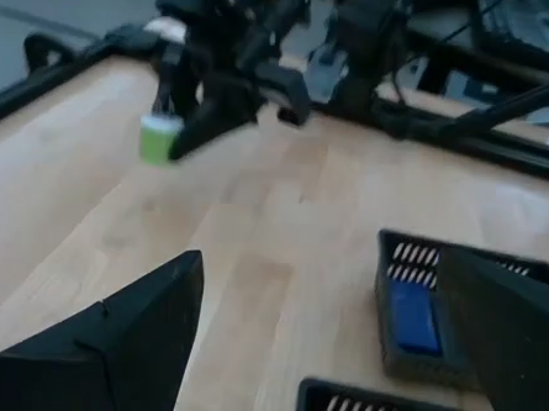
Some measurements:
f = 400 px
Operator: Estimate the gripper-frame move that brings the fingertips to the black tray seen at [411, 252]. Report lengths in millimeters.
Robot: right 96 / down 104 / forward 199
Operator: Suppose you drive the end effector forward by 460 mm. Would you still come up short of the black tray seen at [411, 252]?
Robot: no
